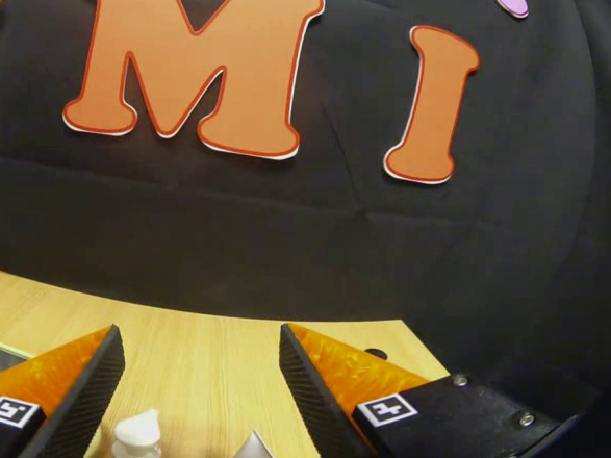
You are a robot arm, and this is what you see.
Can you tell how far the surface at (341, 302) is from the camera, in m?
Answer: 0.644 m.
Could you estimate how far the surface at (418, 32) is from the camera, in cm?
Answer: 44.2 cm.
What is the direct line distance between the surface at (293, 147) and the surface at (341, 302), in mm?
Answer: 342 mm.
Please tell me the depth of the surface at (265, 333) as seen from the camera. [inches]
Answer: 24.0 in.
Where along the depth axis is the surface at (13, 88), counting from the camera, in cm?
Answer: 33.8 cm.
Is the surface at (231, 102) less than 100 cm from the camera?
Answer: Yep.
